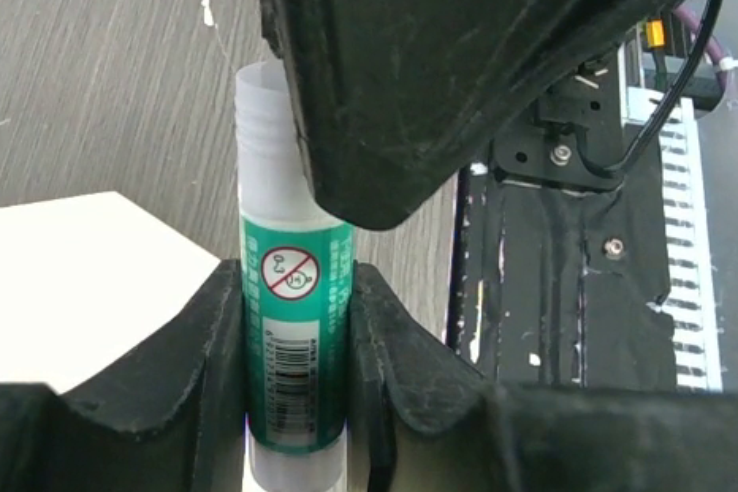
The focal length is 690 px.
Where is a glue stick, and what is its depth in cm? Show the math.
Pixel: (293, 239)
Edges: (242, 281), (351, 276)
Size in the image = sqrt((351 - 242)**2 + (281 - 276)**2) = 109 px
Real size ~ 1.8 cm
Distance = focal length * real size / size in the image = 690 * 1.8 / 109 = 11.4 cm
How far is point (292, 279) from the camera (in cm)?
11.0
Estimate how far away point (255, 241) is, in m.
0.110
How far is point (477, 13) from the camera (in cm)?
6.8
